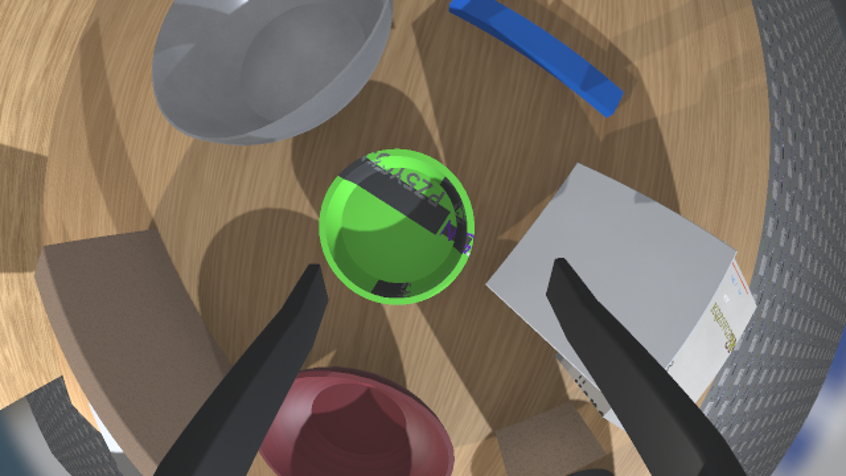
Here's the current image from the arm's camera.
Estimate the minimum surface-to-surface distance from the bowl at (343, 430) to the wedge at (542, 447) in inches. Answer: 1.2 inches
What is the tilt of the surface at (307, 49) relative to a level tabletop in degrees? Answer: 0°
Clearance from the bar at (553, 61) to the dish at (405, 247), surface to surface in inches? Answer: 3.2 inches
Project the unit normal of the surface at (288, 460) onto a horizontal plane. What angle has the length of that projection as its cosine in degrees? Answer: 26°
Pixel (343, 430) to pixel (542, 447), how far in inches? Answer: 4.8 inches
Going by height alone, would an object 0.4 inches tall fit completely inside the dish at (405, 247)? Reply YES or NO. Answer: YES
